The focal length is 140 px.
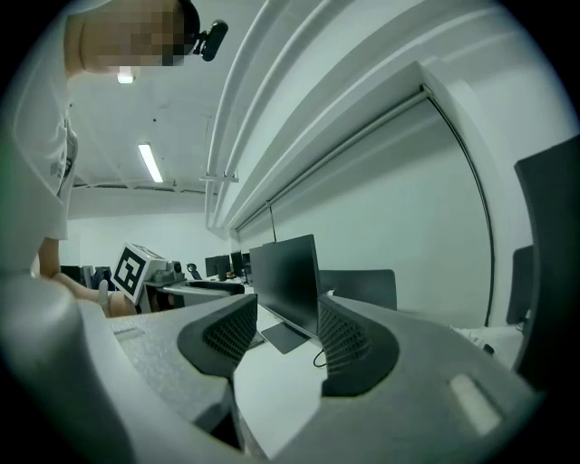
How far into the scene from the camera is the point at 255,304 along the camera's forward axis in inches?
4.07

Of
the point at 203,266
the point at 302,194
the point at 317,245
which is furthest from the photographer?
the point at 203,266

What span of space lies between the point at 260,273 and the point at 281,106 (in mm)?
1171

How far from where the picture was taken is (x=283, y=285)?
1.608 feet

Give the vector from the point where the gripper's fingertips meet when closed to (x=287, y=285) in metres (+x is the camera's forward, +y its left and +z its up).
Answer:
(0.356, -0.005, -0.154)

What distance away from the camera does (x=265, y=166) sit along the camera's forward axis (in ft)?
4.218

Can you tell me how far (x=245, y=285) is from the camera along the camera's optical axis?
1591mm

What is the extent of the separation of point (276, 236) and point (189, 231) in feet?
9.157

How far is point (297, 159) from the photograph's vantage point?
37.85 inches

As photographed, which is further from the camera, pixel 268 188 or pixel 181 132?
pixel 181 132

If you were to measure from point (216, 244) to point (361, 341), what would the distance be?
3809 millimetres

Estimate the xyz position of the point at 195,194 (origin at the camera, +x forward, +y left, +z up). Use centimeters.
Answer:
(343.0, 266.9, 95.9)

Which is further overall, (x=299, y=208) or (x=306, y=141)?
(x=299, y=208)

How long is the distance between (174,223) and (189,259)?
102.7cm

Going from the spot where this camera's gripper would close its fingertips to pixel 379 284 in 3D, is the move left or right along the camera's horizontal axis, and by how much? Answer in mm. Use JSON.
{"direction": "right", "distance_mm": 364}

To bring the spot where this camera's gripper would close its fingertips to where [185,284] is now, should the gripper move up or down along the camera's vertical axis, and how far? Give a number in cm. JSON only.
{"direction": "down", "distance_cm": 4.0}

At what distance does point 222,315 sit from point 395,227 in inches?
31.89

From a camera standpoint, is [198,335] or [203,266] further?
[203,266]

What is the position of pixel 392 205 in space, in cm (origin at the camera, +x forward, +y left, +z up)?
(61.3, -55.2, 11.9)

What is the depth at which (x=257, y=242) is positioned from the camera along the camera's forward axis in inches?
85.61

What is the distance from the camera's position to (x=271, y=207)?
171.6 cm

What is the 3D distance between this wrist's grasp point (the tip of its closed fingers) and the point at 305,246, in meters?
0.290

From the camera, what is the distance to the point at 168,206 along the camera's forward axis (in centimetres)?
292.0

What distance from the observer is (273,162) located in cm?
124.3

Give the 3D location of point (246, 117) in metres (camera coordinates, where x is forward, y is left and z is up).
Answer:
(0.735, 0.272, 0.728)

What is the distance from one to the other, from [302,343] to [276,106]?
60.00 inches

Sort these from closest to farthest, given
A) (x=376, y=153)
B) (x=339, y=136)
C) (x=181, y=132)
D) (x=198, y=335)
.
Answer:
(x=198, y=335) → (x=376, y=153) → (x=339, y=136) → (x=181, y=132)
